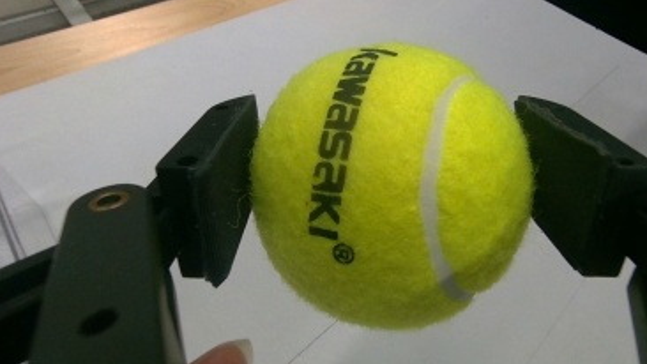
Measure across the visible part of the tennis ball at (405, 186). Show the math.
Physical size: about 6.6 cm
Opposite edges: (253, 186), (532, 186)
Size in pixels = 532 - 253 = 279 px
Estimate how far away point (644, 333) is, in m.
0.070
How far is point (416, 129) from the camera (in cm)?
7.8
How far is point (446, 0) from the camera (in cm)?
48.5
